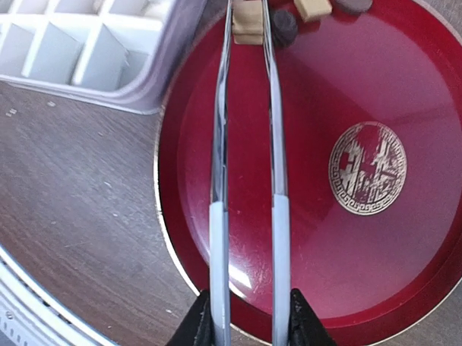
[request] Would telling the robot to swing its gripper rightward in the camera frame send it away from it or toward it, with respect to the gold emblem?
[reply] toward it
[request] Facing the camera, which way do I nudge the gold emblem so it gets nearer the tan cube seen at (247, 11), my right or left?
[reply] right
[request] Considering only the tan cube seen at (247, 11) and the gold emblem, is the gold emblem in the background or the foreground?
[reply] the background
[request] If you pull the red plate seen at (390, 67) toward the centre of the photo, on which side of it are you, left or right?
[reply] left
